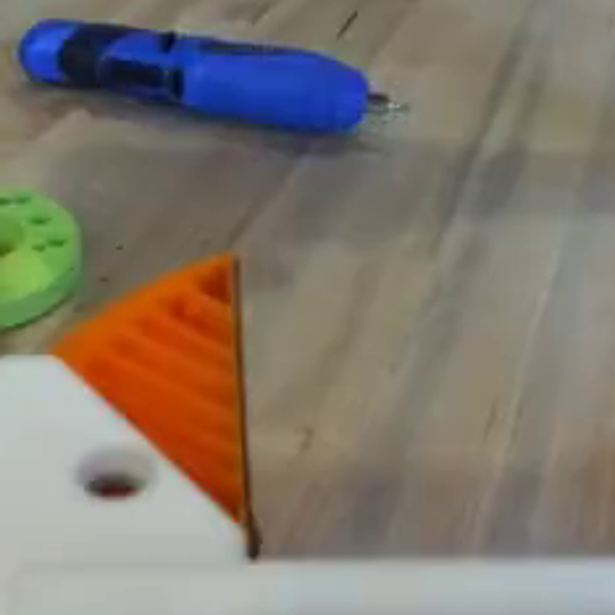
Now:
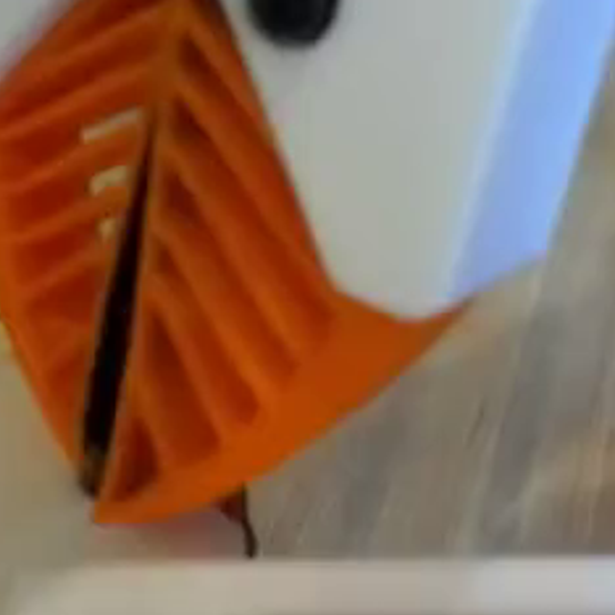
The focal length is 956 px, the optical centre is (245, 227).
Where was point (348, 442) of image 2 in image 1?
[357, 449]
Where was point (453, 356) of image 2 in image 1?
[462, 360]
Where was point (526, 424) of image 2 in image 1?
[536, 428]
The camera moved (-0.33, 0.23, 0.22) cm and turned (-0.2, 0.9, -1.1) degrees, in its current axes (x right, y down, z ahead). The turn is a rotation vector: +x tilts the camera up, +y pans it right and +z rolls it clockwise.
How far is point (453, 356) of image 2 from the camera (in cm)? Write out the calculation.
Match in image 1: (462, 360)
Lens distortion: small
Without the rotation = (462, 360) rotated by (0.2, -0.9, 1.1) degrees = (444, 360)
Shift in x = 444 - 453 = -9 px, too small to triangulate
Depth by eye ≈ 41.5 cm
